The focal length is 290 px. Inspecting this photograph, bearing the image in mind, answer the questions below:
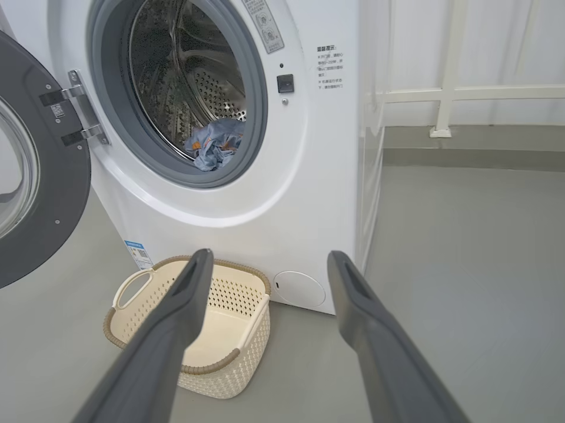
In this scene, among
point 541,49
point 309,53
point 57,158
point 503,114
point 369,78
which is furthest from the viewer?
point 503,114

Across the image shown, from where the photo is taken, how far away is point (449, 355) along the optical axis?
0.50 metres

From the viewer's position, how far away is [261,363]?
1.699 ft

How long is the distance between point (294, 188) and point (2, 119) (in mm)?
456

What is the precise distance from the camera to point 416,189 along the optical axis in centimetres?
97.6

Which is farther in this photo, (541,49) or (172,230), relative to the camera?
(541,49)

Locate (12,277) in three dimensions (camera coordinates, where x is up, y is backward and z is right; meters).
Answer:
(-0.117, -0.464, -0.480)

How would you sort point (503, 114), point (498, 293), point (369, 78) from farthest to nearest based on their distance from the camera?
point (503, 114), point (498, 293), point (369, 78)

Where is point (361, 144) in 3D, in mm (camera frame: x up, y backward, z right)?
(86, -377, 101)

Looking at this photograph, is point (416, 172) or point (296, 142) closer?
point (296, 142)

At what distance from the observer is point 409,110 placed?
1139mm

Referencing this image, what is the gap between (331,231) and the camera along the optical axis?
0.46 meters

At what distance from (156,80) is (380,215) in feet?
2.28

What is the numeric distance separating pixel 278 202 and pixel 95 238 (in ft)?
2.79

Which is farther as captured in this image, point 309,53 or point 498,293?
point 498,293

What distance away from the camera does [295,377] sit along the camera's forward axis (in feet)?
1.62

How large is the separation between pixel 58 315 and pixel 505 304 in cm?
101.3

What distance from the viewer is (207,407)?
462 millimetres

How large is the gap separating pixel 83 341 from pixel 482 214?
3.478ft

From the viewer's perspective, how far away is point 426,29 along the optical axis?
97.4 cm

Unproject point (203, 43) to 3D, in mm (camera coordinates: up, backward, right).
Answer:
(397, -657, -185)

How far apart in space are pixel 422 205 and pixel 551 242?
0.987ft

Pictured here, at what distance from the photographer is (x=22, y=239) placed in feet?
1.50
